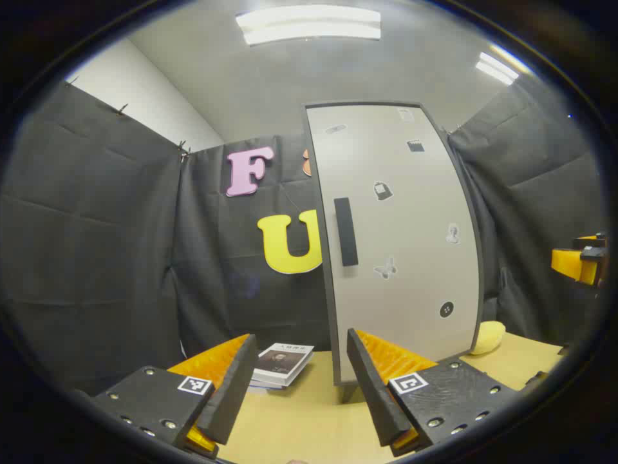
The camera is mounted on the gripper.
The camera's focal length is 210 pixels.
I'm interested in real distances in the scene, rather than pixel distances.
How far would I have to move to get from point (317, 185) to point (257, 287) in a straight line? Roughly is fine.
72 cm

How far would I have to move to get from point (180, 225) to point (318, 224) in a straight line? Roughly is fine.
96 cm

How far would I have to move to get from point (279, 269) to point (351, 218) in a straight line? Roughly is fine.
66 cm

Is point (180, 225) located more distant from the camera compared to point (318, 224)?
yes

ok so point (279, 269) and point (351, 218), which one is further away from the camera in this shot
point (279, 269)

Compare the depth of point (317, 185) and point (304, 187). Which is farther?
point (304, 187)

